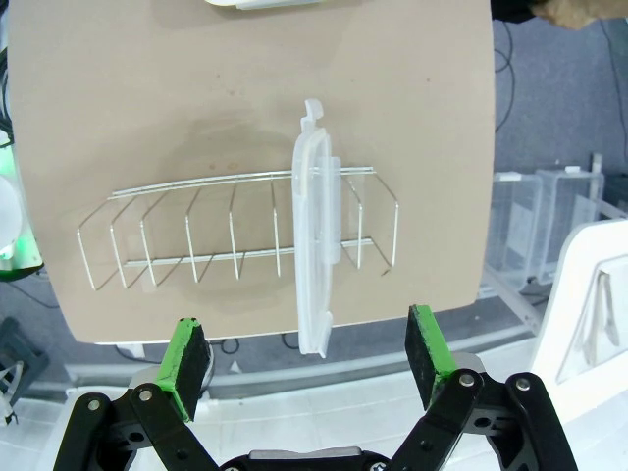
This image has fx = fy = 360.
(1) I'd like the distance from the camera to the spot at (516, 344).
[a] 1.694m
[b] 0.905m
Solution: [a]
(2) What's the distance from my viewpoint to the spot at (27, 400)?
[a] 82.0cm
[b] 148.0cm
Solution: [b]
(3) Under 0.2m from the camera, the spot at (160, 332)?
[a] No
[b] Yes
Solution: [a]
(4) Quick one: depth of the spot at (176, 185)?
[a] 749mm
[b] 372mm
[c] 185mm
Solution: [b]
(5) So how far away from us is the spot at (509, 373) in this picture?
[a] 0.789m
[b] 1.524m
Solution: [b]
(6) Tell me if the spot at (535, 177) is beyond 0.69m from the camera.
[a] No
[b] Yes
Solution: [b]
